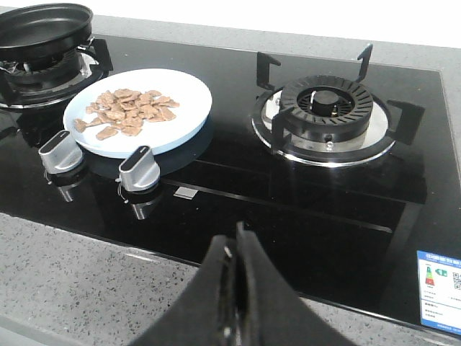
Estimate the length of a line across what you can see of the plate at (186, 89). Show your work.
Physical size ≈ 18.1 cm
Opposite edges: (63, 121), (211, 104)
Size in the image = √((211 - 63)² + (121 - 104)²) = 149 px
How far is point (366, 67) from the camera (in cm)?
49.3
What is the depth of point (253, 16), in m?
0.677
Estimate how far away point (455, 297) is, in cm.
27.6
